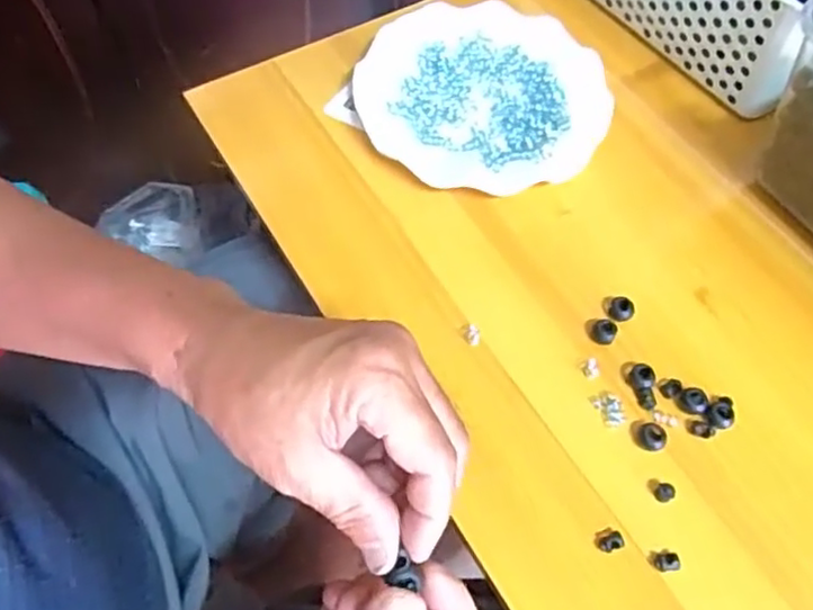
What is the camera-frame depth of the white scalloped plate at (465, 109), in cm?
53.8
